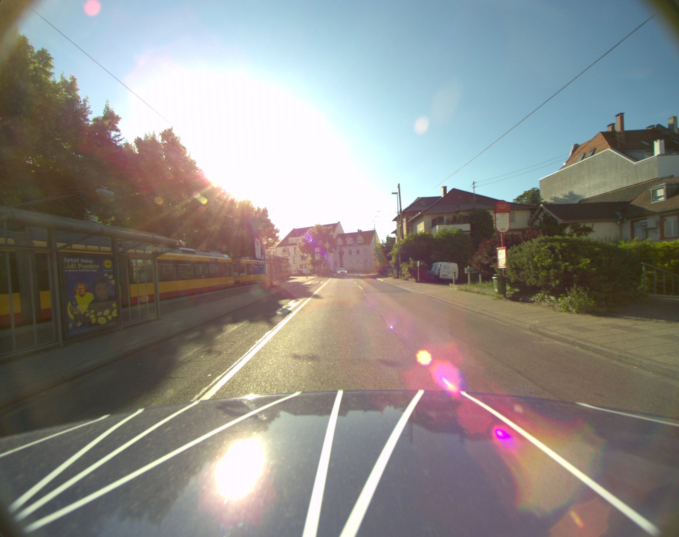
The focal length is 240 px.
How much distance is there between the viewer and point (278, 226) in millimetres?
42095

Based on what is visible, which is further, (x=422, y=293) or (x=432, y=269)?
(x=432, y=269)

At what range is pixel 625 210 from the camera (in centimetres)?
2404

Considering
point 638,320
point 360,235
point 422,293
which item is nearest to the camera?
point 638,320

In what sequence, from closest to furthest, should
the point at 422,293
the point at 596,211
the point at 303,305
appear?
1. the point at 303,305
2. the point at 422,293
3. the point at 596,211

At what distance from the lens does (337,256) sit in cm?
7696

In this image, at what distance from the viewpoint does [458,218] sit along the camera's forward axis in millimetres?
28081

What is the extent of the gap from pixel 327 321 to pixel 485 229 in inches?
949

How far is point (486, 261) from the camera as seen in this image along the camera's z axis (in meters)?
11.3

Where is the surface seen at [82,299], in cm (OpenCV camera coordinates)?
(-586, 64, 541)

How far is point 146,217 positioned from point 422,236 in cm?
2428

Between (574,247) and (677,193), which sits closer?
(574,247)

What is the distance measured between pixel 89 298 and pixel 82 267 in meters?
0.74

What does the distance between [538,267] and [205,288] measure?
19.5m

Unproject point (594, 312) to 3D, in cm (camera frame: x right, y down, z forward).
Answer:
(625, 100, 587)

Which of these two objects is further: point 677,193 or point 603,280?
point 677,193

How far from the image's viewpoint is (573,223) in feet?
78.4

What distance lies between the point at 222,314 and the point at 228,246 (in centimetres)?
2647

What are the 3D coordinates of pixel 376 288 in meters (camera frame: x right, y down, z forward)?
(2.54, 1.27, 17.25)

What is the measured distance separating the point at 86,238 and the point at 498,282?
11.3 metres

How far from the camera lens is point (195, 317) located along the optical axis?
8.47m

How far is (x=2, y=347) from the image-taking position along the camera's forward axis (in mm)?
6098

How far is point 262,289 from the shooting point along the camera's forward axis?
67.0 feet
